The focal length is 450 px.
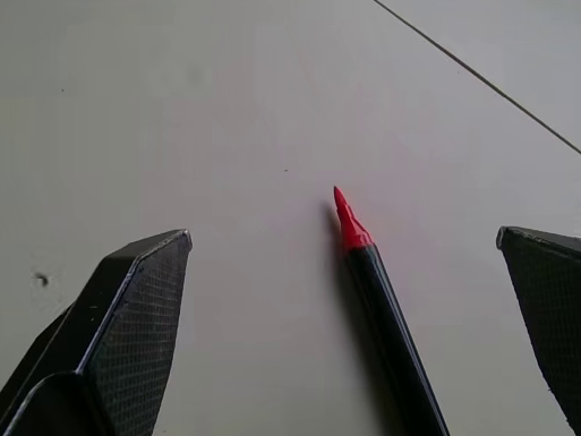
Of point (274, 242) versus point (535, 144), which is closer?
point (274, 242)

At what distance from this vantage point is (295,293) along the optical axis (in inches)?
5.40

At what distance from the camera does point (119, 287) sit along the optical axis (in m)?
0.068

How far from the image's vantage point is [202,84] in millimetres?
184

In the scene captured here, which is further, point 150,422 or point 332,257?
point 332,257

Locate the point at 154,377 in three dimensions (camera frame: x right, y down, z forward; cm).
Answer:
(-2.4, 2.8, 7.7)

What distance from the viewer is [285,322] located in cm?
13.2

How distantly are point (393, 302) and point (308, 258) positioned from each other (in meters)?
0.030

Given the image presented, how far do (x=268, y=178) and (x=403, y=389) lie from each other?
82 millimetres

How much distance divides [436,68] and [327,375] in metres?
0.141

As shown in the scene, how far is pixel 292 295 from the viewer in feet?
0.449

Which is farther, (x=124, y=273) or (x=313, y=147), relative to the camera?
(x=313, y=147)

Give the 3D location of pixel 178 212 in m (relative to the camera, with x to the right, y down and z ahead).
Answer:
(-0.038, -0.002, 0.149)

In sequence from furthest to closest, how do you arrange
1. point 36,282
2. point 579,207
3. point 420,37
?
point 420,37, point 579,207, point 36,282

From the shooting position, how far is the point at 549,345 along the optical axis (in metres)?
0.084

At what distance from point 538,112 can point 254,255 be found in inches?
5.15

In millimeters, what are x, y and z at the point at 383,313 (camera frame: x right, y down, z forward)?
(27, 27, 129)

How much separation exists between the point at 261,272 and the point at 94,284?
0.074 metres

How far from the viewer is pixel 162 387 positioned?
0.267 ft

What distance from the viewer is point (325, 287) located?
0.140 meters

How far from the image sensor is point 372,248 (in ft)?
0.462

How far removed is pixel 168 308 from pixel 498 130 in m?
0.148

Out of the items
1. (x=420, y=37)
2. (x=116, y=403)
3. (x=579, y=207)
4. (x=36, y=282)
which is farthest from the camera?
(x=420, y=37)
